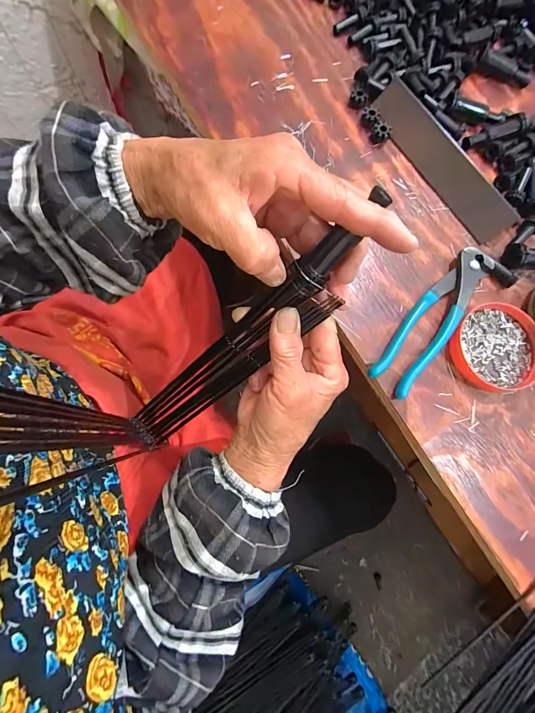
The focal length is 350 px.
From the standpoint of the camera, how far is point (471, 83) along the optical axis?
39.8 centimetres

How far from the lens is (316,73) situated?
38.5 cm

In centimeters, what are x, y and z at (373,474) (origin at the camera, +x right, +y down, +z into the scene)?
(16.4, 18.3, 53.6)

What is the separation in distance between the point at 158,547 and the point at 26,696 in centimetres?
11.1

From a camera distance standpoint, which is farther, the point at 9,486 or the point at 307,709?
the point at 307,709

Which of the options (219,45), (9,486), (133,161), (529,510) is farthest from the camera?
(219,45)

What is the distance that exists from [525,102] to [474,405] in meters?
0.380

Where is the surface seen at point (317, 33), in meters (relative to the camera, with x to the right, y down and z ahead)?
(0.058, -0.378, 0.404)

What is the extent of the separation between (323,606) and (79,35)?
127.4cm

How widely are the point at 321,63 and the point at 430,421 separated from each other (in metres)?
0.403

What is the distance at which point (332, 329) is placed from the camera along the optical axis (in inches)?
9.71

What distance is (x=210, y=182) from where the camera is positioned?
0.595 feet

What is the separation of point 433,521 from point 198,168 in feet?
3.811

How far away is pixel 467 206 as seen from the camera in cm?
36.1

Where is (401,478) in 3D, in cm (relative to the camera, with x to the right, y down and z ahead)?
(41.1, 37.5, 106.1)

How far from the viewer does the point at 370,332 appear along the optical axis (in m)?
0.319

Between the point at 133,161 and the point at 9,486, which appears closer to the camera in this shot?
the point at 9,486

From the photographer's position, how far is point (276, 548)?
0.819 feet

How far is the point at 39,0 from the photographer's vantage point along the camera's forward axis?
0.553 m

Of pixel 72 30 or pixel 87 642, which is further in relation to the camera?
pixel 72 30

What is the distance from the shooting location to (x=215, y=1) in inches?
15.49

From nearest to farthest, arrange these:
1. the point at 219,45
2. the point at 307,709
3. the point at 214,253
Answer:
the point at 219,45
the point at 214,253
the point at 307,709

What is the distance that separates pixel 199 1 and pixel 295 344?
432 millimetres
